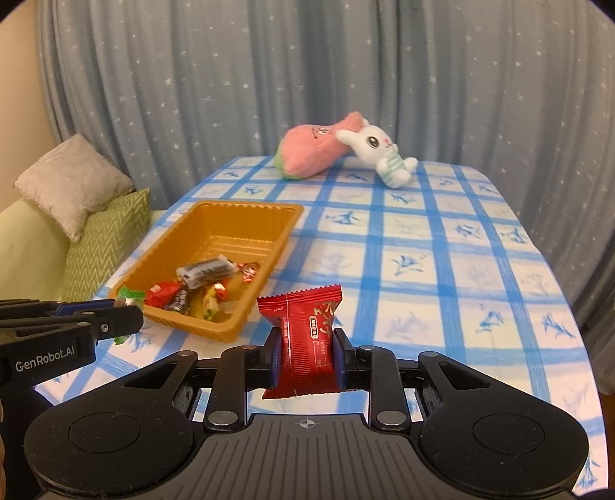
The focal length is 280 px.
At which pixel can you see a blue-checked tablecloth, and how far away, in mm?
[442, 269], 413 mm

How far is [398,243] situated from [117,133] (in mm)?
1198

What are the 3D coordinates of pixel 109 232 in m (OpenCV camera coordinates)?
(-0.686, -0.119, 0.828)

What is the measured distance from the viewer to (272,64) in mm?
721

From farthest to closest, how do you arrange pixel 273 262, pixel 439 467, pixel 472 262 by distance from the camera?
pixel 472 262 > pixel 273 262 > pixel 439 467

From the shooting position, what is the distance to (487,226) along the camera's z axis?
19.13 inches

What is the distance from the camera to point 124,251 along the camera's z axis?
86.2 cm

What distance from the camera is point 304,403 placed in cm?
27.2

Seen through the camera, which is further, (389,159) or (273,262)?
(389,159)

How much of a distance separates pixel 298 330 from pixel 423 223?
0.452 metres

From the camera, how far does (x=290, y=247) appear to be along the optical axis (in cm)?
48.6

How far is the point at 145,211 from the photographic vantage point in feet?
3.222

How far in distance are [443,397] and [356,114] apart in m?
0.651

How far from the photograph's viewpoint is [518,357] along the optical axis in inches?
10.77

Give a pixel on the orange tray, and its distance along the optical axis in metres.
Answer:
[245, 209], 0.488 metres

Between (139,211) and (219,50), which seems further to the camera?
(139,211)

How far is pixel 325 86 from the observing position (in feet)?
2.633

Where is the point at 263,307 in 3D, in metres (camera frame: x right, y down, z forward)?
(-0.022, 0.021, 0.147)

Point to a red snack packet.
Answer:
(308, 338)

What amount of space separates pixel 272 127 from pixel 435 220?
2.055 feet
